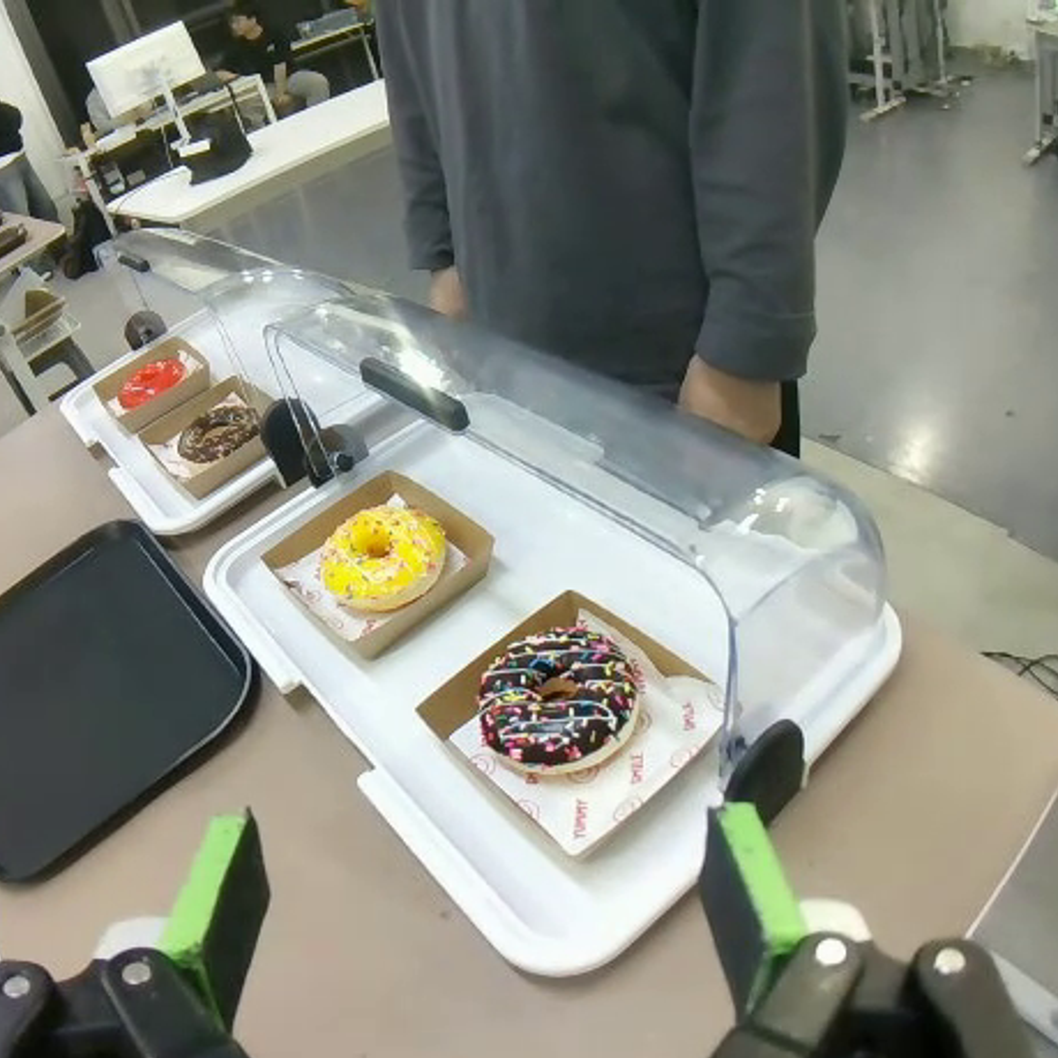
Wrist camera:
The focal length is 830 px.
> From the viewpoint of someone looking back toward the camera, is the chocolate donut seen at [558, 697] right of the yellow donut seen at [386, 554]?
No.
> If a zoomed-in crop is centered on the yellow donut seen at [386, 554] and I want it on the chocolate donut seen at [558, 697] instead, which way do I slide the crop, left or right?
Right.
